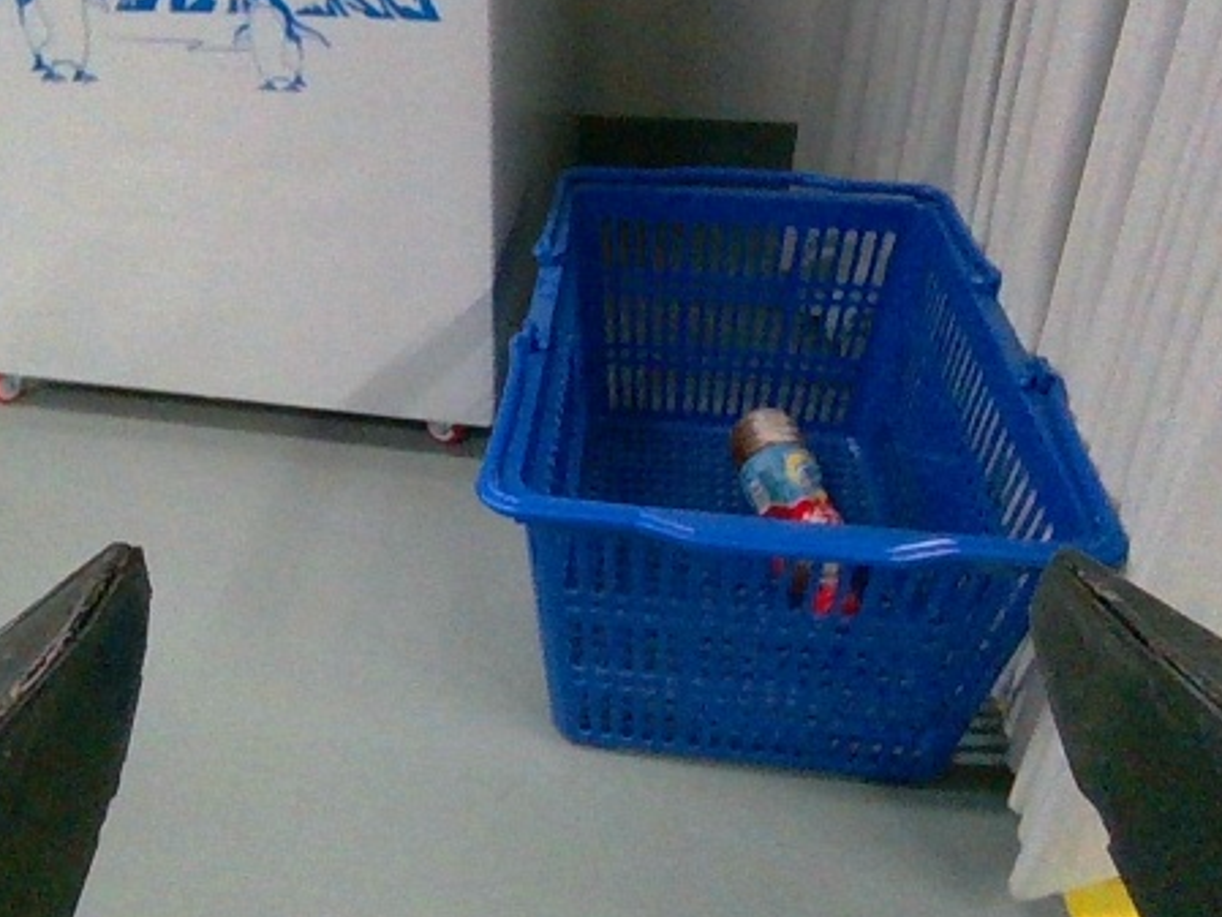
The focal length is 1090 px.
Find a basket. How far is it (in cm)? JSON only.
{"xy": [714, 638], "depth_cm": 63.6}
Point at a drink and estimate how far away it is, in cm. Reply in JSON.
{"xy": [785, 477], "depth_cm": 83.7}
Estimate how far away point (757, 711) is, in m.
0.67
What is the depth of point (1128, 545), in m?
0.54
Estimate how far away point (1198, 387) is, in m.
0.48
